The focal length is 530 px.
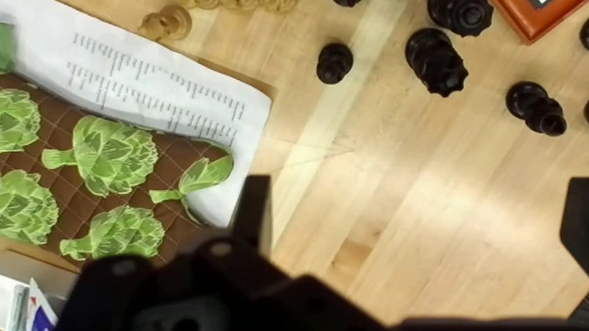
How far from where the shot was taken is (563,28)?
390 mm

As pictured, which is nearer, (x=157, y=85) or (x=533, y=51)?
(x=533, y=51)

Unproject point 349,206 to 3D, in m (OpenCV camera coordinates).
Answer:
(0.048, 0.036, 0.470)

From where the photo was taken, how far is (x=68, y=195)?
48.4 cm

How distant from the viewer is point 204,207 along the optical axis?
19.20 inches

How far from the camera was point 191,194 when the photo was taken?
0.48 meters

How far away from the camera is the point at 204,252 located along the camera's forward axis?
11.4cm

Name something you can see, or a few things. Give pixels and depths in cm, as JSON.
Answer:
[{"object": "table", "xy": [365, 208], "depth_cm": 46.8}, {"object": "mitt", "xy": [105, 156], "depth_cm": 46.0}]

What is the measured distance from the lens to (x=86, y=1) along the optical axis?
1.453 ft

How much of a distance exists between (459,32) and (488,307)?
281mm

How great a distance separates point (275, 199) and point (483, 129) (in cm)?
18.7

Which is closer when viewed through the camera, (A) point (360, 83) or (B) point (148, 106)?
(A) point (360, 83)

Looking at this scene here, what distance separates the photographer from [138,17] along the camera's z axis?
17.32 inches

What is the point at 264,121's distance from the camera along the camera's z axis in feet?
1.47

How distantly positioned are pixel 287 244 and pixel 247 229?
0.37 metres

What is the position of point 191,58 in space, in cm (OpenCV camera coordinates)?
(-8.5, -8.9, 44.1)

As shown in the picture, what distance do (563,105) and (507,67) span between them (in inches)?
2.15

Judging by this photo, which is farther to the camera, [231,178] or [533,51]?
[231,178]
